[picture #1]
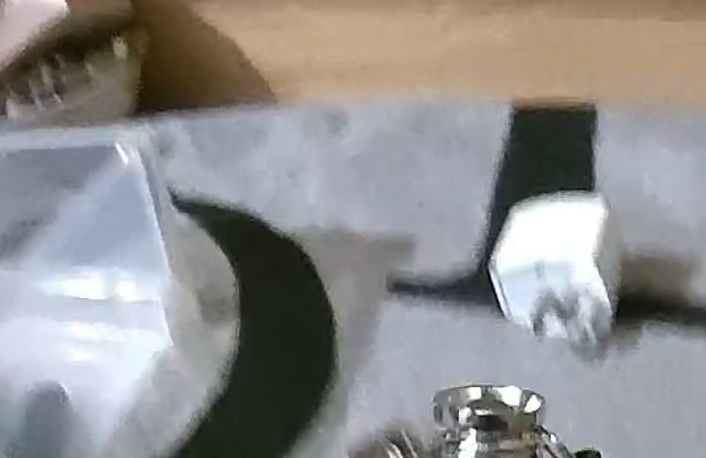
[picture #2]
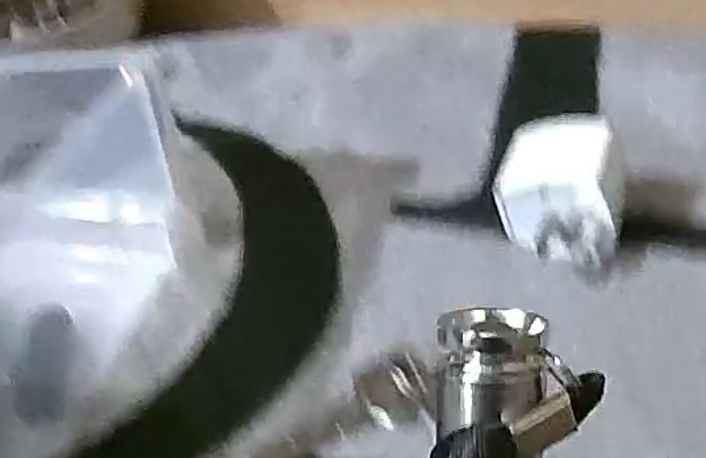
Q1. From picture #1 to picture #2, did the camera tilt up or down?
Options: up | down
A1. down

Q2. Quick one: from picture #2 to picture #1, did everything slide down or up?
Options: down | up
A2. down

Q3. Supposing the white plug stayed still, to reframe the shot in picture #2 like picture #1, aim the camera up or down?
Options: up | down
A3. up

